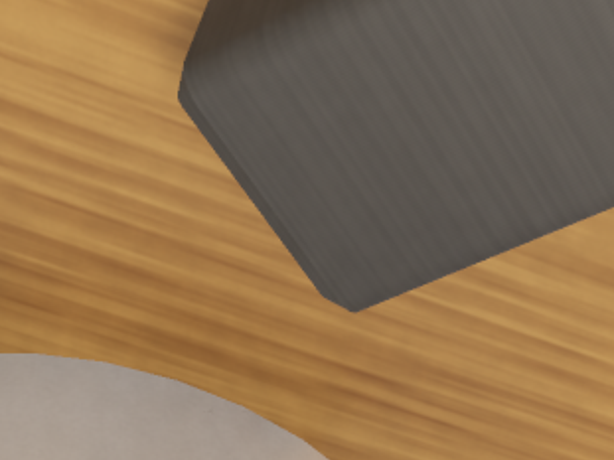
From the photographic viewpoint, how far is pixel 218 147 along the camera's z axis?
147mm

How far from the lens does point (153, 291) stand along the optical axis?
0.18 metres

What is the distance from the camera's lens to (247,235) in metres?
0.18

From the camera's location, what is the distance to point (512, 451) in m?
0.19

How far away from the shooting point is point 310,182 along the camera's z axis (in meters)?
0.15

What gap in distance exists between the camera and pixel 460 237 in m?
0.15

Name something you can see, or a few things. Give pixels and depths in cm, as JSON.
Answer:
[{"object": "charger", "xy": [482, 62], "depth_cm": 13.6}]

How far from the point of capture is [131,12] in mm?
162
